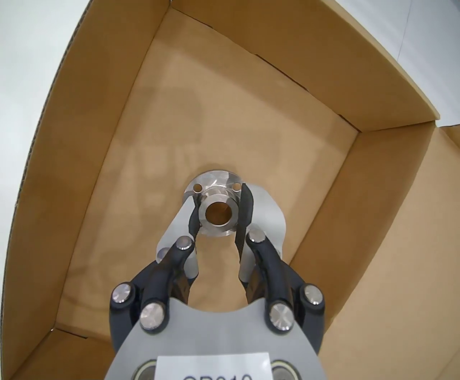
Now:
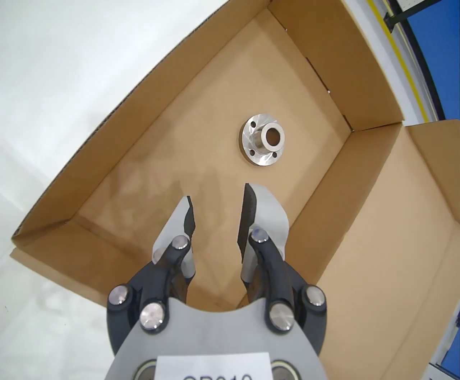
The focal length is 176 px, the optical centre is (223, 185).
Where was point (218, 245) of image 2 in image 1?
hidden
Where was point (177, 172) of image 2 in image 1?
[124, 266]
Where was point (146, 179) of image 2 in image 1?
[97, 281]
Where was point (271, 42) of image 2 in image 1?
[191, 63]
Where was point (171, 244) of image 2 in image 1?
on the gripper
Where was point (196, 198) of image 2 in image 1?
hidden
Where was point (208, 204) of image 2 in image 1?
hidden
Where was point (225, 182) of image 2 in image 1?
hidden
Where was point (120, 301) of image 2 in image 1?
on the gripper
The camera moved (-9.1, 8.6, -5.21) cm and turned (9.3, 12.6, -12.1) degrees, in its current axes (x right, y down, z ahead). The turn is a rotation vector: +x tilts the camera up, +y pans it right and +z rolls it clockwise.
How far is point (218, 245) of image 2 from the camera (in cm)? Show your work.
Same point in image 1: hidden, so can't triangulate
Depth by eye: about 19.4 cm
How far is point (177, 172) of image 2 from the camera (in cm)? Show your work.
Same point in image 1: (124, 266)
Lens distortion: small
Without the rotation = (124, 266) rotated by (-9.3, -12.6, 12.1) degrees = (27, 289)
Shift in x = 27 - 177 = -150 px
Pixels from centre = 27 - 223 = -196 px
Depth = (focal length * move right - pixels from centre * move ahead) / shift = (176 * (-9.1) - (-196) * (-5.21)) / (-150) = (-1601.6 - 1021.16) / (-150) = -2622.76 / (-150) = 17.5 cm
